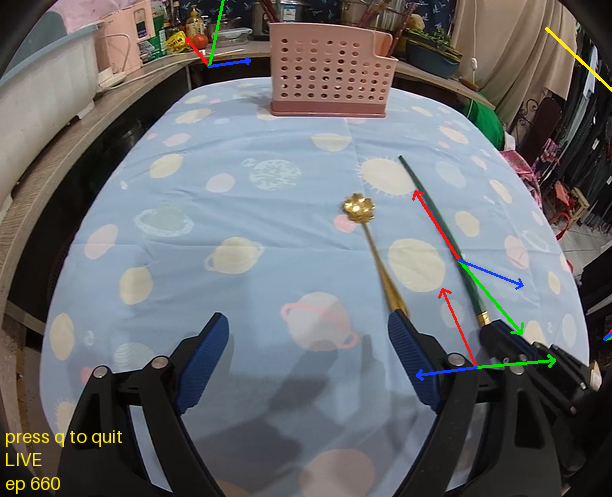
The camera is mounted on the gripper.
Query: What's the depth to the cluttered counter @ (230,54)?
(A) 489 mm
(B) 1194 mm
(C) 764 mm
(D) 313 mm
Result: A
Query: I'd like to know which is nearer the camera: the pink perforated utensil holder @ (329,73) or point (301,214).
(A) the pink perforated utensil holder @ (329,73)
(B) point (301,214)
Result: B
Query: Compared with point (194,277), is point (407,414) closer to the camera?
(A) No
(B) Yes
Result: B
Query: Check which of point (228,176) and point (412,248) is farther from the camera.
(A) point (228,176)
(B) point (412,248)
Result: A
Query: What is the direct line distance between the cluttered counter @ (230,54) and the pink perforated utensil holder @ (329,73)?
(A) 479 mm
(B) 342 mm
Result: A
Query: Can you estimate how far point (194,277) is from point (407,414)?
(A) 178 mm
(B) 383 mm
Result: A
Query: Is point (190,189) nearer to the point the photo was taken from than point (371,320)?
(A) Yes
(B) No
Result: B
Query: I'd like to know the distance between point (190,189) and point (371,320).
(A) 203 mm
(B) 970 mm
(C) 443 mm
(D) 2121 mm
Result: A
